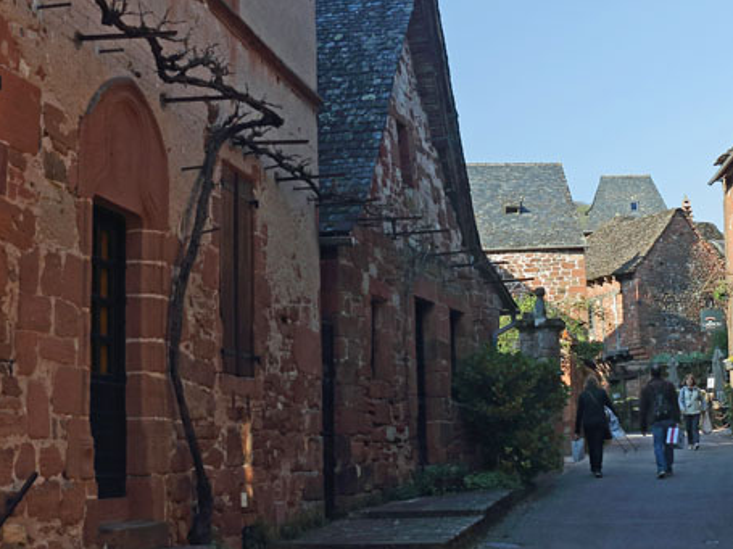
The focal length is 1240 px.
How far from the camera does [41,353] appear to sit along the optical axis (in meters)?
6.75

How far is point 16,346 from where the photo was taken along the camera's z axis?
6.54 meters

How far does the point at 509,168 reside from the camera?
48.9 metres

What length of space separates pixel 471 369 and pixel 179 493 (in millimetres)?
8688

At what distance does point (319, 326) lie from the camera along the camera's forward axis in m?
11.8

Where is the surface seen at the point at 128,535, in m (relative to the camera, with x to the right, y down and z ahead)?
(-1.41, 1.55, 7.53)

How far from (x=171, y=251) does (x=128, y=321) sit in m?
0.57

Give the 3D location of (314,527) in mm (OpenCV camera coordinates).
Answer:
(-444, 2218, 10957)

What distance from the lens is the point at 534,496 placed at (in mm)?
15459

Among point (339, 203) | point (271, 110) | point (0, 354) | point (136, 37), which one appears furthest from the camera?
point (339, 203)

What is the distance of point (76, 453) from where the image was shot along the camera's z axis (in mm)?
7046

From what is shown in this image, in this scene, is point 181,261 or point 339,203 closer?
point 181,261

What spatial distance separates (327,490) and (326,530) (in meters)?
1.45

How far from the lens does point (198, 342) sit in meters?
8.88

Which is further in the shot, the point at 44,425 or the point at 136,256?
the point at 136,256

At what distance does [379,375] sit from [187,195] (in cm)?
509

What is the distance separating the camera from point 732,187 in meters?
31.1

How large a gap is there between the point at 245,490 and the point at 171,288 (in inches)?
77.7

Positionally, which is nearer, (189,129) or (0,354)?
(0,354)

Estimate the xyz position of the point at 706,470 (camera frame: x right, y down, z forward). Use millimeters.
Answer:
(5235, 3033, 18731)

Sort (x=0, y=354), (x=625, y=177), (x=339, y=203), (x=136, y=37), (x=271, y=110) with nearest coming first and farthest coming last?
(x=0, y=354) < (x=136, y=37) < (x=271, y=110) < (x=339, y=203) < (x=625, y=177)

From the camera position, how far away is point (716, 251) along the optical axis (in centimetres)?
4488

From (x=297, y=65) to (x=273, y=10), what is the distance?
69 cm
